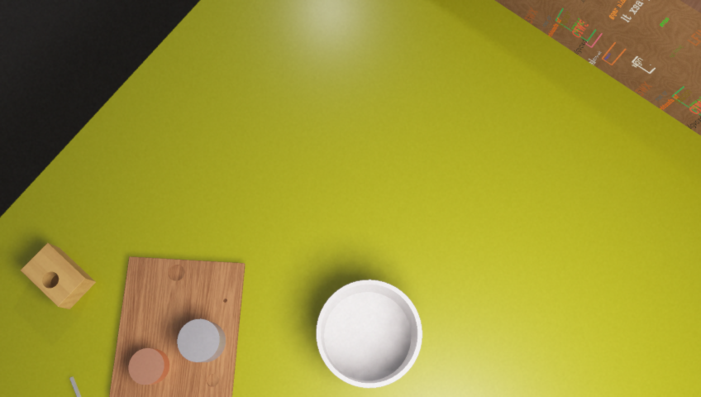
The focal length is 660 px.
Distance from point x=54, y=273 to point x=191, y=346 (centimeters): 19.6
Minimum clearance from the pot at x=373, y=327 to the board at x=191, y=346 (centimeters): 9.8
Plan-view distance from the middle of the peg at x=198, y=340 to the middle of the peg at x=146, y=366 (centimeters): 6.7
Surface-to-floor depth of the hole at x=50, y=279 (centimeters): 2.3
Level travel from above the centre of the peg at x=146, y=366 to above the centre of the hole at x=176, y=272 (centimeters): 11.3
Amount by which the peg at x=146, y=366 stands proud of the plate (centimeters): 2.4
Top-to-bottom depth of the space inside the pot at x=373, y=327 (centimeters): 6.7
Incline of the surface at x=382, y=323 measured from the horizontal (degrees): 0
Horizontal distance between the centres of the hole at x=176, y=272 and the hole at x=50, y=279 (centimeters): 14.1
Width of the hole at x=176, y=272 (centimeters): 2.0
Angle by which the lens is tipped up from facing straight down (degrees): 14
